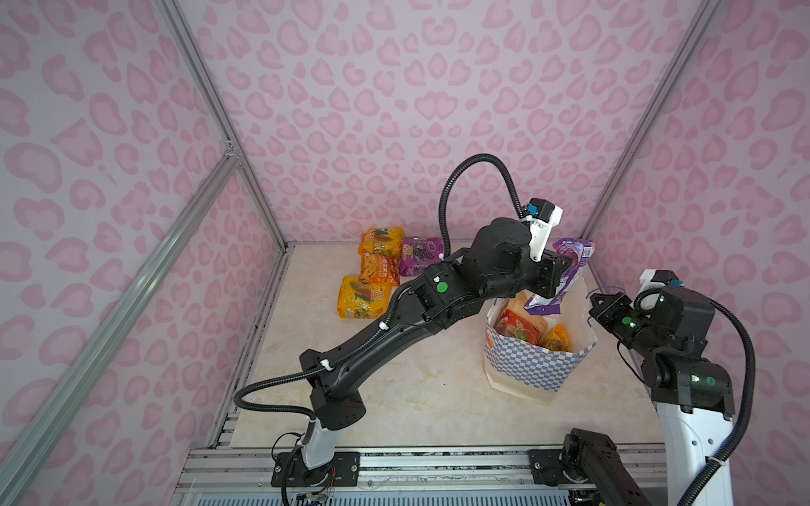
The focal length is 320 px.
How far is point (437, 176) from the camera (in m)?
1.051
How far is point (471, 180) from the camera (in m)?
1.066
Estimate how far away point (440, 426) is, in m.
0.816
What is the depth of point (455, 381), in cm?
89.0
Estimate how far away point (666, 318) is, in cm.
47.0
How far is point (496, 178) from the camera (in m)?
1.068
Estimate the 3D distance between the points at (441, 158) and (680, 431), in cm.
85.8
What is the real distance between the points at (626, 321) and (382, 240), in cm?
81.0
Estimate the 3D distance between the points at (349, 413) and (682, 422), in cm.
44.8
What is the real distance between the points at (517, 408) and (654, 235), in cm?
63.9
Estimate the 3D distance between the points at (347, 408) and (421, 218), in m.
0.837
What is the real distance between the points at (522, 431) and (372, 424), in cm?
38.8
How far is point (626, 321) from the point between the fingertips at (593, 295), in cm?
12.9
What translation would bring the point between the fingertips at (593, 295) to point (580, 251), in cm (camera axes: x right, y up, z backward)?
-7.6, 8.9, 9.5
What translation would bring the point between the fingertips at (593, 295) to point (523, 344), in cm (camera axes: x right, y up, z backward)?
-14.5, -10.6, -1.2
